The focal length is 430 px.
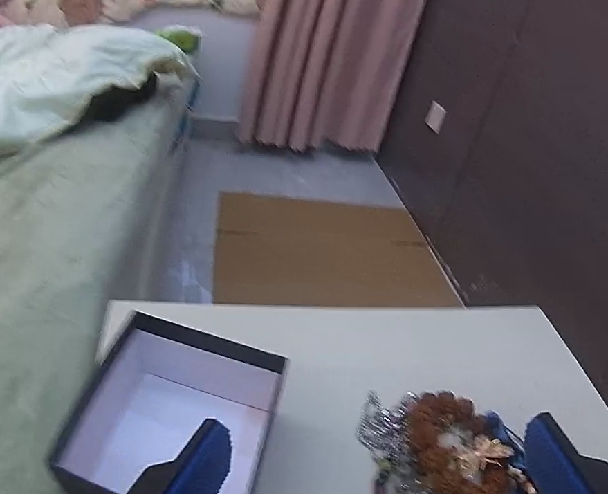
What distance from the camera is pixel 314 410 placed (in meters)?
0.29

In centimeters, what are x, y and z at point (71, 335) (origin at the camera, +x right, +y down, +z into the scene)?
(-19.6, 6.5, 31.1)

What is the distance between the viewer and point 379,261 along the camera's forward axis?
1.27m

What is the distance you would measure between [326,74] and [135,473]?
1598mm

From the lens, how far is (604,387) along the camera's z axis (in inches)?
25.20

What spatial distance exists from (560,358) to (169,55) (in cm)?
81.5

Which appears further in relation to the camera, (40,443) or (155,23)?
(155,23)

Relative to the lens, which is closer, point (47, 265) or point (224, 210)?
point (47, 265)

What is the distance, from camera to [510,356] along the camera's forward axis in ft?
1.19

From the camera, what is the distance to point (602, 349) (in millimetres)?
666

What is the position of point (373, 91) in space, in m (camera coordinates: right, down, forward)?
(0.263, -0.647, 1.665)

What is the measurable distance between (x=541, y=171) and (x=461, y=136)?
39.9cm

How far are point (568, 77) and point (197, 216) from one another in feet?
3.63

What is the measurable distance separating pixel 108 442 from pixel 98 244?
23.8cm

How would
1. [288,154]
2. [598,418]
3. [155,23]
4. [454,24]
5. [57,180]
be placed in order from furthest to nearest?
[288,154]
[155,23]
[454,24]
[57,180]
[598,418]

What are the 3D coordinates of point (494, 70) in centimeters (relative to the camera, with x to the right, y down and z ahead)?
(52.8, -53.6, 107.9)

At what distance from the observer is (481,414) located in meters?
0.30

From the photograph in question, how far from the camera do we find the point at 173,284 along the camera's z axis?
1.04 m

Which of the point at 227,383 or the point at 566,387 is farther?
the point at 566,387

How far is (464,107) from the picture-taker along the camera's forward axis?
1236 mm

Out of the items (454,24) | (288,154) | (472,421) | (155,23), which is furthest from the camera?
(288,154)

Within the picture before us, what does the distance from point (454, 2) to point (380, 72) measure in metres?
0.43

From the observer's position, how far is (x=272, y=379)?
0.26 m
